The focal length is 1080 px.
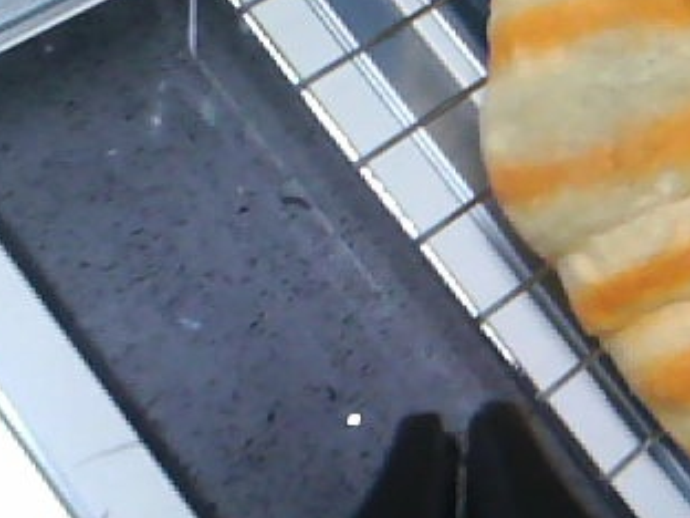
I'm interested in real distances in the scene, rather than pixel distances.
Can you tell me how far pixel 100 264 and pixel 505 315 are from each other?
113 mm

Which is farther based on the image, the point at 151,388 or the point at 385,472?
the point at 151,388

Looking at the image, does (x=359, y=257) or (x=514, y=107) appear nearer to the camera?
(x=514, y=107)

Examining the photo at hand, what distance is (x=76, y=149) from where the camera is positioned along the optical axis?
31.9 cm

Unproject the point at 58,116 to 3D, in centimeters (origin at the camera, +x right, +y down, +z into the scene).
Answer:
(-8.1, -4.1, 31.9)

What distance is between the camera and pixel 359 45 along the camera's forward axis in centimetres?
30.5

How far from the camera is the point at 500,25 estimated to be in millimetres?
244

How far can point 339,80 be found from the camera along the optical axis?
303mm

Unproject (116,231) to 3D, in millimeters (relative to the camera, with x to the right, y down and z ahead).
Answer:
(-64, -8, 314)

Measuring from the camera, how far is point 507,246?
0.299 m

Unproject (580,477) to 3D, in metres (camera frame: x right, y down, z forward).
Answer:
(0.071, 0.065, 0.324)

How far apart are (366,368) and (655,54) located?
134mm

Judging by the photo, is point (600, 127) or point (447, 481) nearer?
point (447, 481)

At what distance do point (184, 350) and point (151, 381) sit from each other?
12mm

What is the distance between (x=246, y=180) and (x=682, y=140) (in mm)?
145

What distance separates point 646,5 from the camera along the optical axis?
23.0 centimetres

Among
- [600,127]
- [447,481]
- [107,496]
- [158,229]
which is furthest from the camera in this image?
[158,229]

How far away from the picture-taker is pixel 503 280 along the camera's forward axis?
0.976 ft

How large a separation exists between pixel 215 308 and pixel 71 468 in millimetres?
66

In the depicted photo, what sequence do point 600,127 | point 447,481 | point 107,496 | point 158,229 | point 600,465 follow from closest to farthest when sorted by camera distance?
point 447,481
point 600,127
point 107,496
point 600,465
point 158,229

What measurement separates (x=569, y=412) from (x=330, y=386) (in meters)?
0.068

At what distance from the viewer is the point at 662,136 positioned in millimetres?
224

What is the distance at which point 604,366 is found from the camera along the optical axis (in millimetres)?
295
